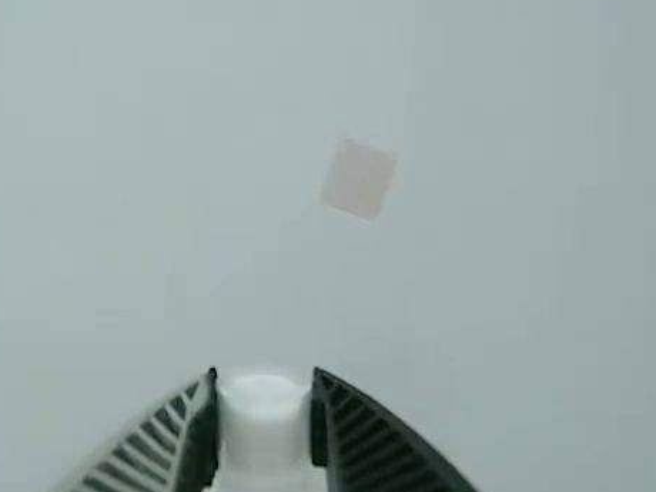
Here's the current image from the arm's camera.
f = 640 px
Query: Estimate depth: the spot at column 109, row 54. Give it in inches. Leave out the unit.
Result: 19.1
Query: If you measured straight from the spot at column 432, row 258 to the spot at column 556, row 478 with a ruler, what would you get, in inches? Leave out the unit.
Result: 11.2
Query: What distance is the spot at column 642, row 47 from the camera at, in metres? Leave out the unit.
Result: 0.616
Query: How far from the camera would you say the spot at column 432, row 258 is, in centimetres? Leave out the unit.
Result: 59.3
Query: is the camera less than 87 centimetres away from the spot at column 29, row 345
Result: Yes.
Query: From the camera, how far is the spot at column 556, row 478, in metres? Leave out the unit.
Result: 0.676
